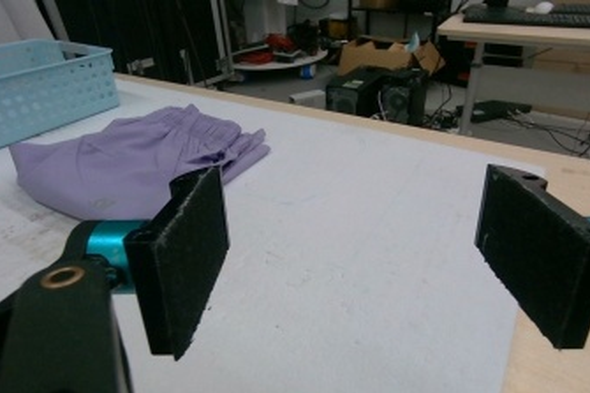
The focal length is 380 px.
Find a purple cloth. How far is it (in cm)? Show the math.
Position in the image: (97, 175)
Edge pixels: (31, 193), (262, 137)
Size in pixels = sqrt((262 - 31)^2 + (193 - 137)^2) = 238 px
Actual size: about 24.4 cm
Depth = focal length * actual size / size in pixels = 380 * 24.4 / 238 = 39.0 cm
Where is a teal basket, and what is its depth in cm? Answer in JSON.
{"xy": [30, 85], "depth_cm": 49.1}
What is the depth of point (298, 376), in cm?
22.5
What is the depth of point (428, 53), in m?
2.582
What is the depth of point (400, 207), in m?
0.363
